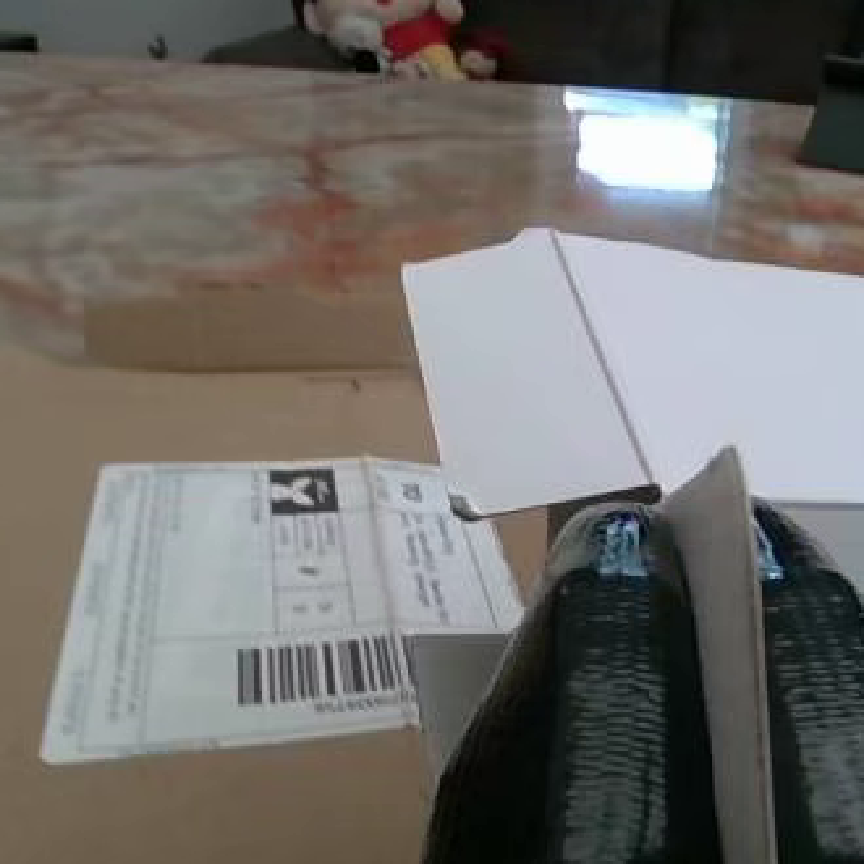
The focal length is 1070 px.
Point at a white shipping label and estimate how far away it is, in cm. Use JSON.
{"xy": [247, 603], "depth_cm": 22.5}
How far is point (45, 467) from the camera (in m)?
0.266
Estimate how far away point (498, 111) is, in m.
0.775
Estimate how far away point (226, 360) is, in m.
0.348
